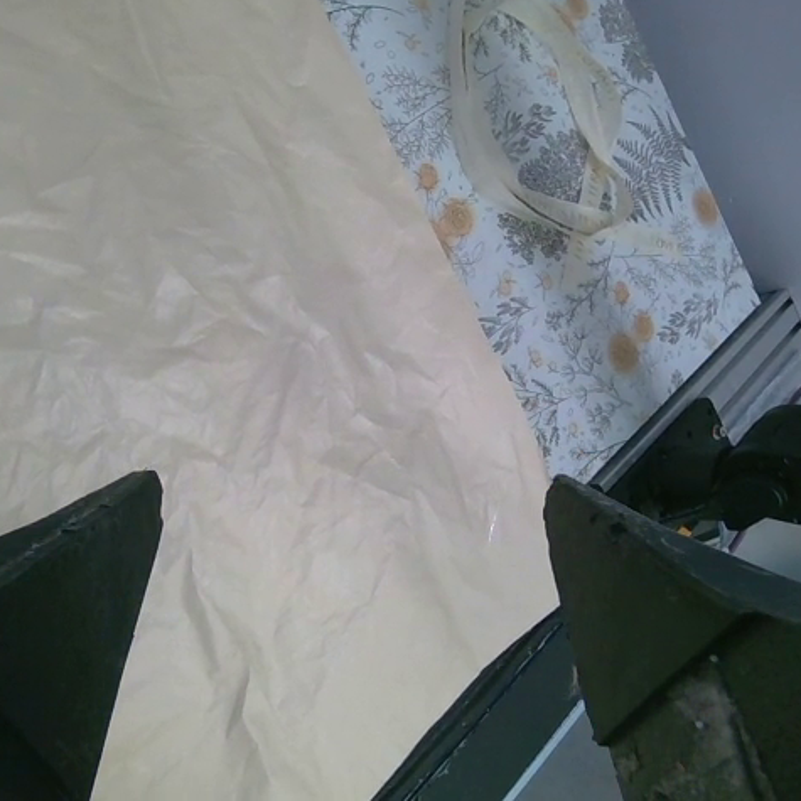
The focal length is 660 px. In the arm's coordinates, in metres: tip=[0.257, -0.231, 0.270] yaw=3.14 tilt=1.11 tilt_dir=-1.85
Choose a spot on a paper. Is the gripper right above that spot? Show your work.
Paper: pixel (123, 231)
Going straight down, the gripper lands at: (134, 501)
Error right in the image ≈ -0.017 m
Error up in the image ≈ 0.155 m
Image right, in the arm's axes = (cos(yaw), sin(yaw)) = (cos(3.14), sin(3.14)) = (-1.000, 0.002)
Image up, in the arm's axes = (-sin(yaw), cos(yaw)) = (-0.002, -1.000)
Move = error right × image right + error up × image up = -0.017 × (-1.000, 0.002) + 0.155 × (-0.002, -1.000) = (0.017, -0.155) m
Target = tip + move = (0.257, -0.231) + (0.017, -0.155) = (0.274, -0.386) m
Length of the move = √(0.017² + (-0.155)²) = 0.156 m
Lined up (within 0.02 m)? 0.156 ≥ 0.02, so no
